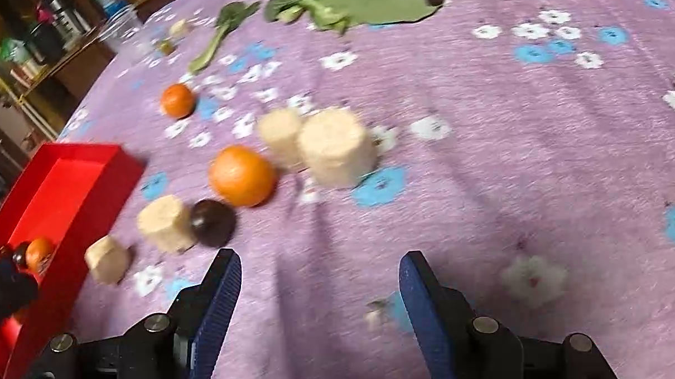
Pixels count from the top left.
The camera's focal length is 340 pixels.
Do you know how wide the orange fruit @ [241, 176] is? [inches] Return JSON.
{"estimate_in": 1.4}
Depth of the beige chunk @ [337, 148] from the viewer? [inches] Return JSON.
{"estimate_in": 6.3}
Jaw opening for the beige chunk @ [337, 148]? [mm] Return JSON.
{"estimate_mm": 35}
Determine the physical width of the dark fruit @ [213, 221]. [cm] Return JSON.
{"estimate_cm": 2.6}
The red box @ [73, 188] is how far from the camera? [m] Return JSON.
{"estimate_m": 0.303}
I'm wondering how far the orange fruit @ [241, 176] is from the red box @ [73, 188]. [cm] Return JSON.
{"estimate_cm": 25.8}
